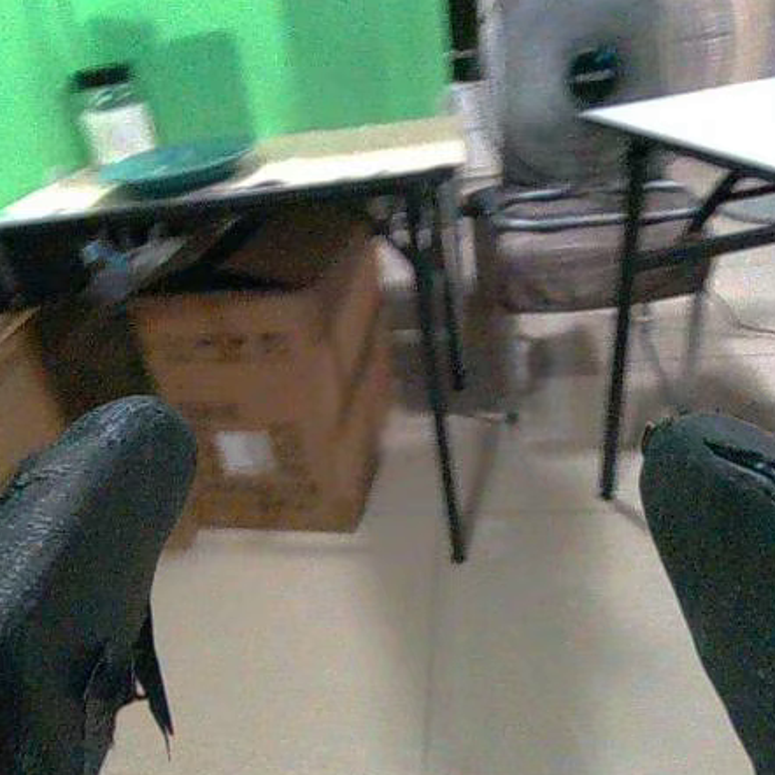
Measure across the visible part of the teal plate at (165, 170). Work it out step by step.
Actual size ≈ 17.7 cm
Endpoints: (111, 182), (245, 155)
Apparent size = sqrt((245 - 111)^2 + (182 - 155)^2) = 137 px
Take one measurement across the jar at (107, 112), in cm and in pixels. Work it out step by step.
Actual size ≈ 10.8 cm
Endpoints: (78, 122), (143, 100)
Apparent size = sqrt((143 - 78)^2 + (122 - 100)^2) = 69 px
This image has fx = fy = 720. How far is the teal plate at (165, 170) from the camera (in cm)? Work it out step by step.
Depth = focal length * actual size / apparent size = 720 * 17.7 / 137 = 93.0 cm
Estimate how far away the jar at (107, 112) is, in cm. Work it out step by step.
Depth = focal length * actual size / apparent size = 720 * 10.8 / 69 = 112.7 cm
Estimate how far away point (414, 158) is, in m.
0.926
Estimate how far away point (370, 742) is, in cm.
94.7
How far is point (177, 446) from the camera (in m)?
0.099
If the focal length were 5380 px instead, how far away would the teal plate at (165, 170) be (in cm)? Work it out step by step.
Depth = focal length * actual size / apparent size = 5380 * 17.7 / 137 = 695.1 cm
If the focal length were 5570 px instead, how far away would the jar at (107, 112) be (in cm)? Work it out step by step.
Depth = focal length * actual size / apparent size = 5570 * 10.8 / 69 = 871.8 cm
